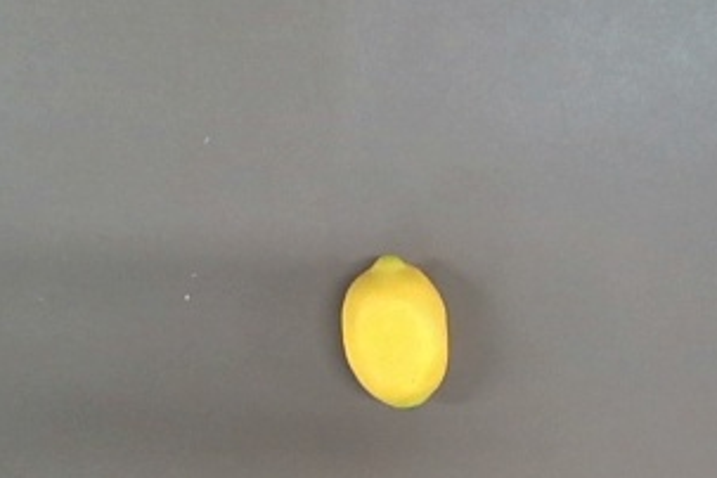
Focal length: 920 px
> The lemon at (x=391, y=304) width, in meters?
0.061 m or so.
